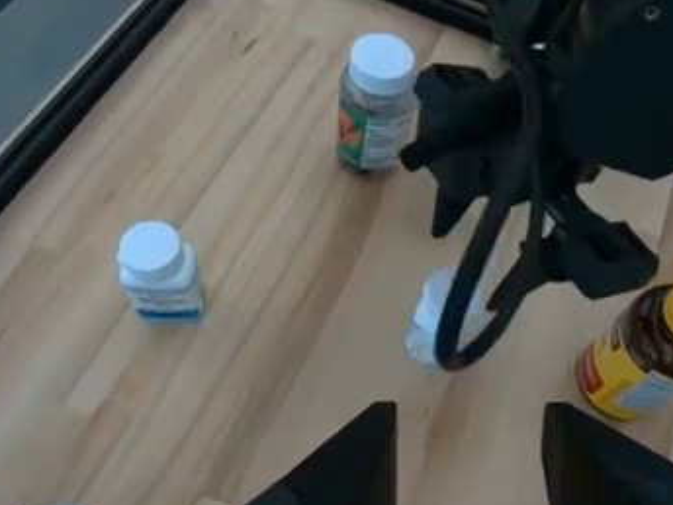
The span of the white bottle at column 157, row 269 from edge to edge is 4.9 centimetres.
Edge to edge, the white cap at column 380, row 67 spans 5.0 centimetres.
